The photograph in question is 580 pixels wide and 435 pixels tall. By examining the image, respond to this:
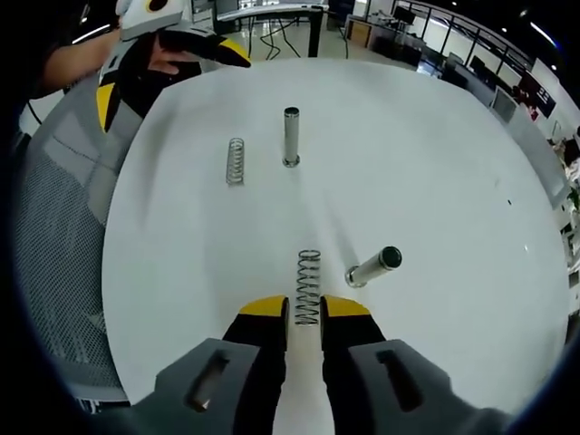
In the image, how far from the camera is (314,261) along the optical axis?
0.135 metres

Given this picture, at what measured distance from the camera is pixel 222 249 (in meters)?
0.138

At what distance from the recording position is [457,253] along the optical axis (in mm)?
136

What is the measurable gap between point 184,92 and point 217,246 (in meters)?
0.344

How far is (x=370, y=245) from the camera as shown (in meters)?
0.142

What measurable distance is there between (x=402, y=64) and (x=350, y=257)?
400.1 cm

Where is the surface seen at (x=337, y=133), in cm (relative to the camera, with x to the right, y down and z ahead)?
(4.7, -9.3, 20.4)

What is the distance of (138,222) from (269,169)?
0.147 meters

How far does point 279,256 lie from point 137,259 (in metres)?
0.135

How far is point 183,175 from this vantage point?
173 mm

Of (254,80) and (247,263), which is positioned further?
(254,80)

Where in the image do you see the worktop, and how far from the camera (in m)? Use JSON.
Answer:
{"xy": [426, 135], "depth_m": 0.221}

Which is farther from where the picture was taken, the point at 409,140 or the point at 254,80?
the point at 254,80

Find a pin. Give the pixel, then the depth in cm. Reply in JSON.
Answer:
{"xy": [372, 266], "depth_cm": 9.0}

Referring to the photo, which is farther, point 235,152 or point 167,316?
point 235,152

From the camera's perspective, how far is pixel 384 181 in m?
0.172

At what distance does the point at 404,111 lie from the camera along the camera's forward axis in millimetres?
249

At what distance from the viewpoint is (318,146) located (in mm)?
192

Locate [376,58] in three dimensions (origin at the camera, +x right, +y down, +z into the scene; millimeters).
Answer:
(1356, -2661, 2253)
